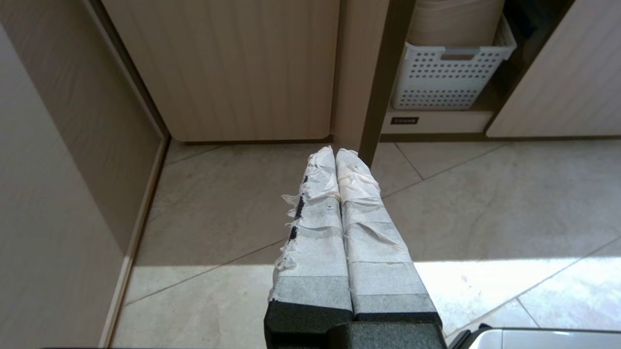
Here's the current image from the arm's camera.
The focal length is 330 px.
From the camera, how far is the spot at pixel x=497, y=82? ~88.3 centimeters.
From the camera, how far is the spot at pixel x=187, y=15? ~58.6 centimeters.
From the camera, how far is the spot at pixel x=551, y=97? ~79.1 centimeters.
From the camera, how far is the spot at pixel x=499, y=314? ~69.2 centimeters.
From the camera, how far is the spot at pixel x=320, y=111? ~81.1 centimeters.
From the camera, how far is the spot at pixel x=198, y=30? ~61.4 centimeters.
